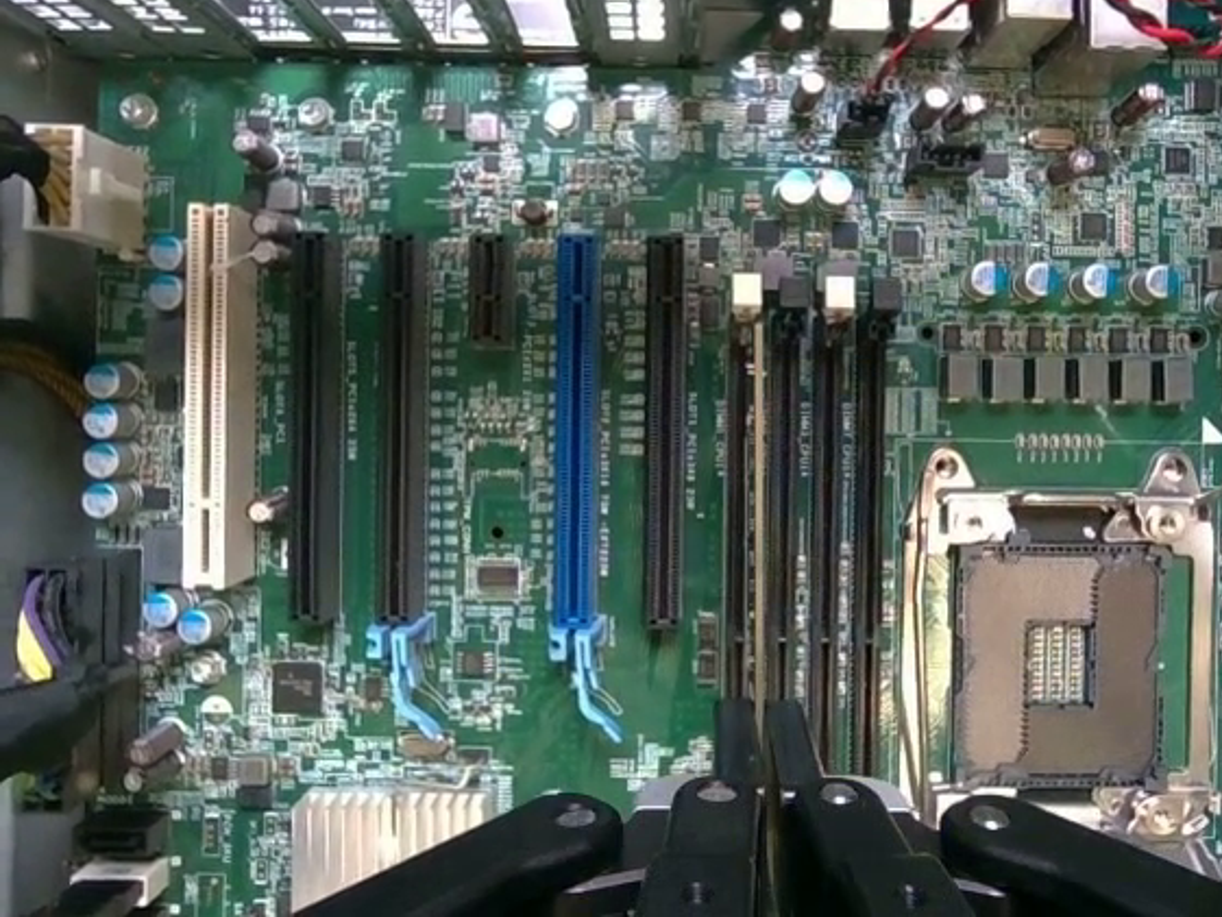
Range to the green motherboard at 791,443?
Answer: Approximately 8.1 inches
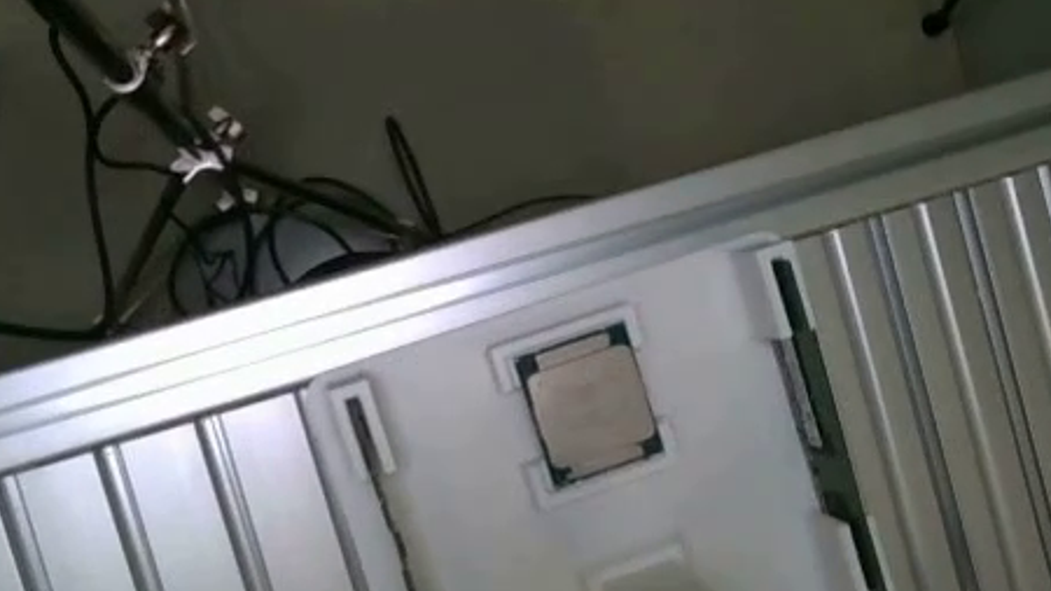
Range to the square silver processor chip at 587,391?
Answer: Approximately 13.5 inches
